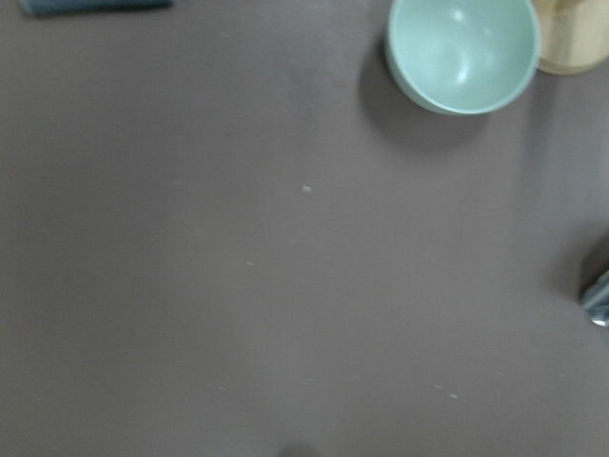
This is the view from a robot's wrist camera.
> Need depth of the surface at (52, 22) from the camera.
~36.8 centimeters.
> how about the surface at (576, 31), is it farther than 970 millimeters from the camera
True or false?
False.
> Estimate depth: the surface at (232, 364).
~38.9 centimeters.
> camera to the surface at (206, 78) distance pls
~38.8 centimeters.
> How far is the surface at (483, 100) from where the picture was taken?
~39.3 centimeters.
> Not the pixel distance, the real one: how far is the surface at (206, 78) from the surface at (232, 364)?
~25.3 centimeters.
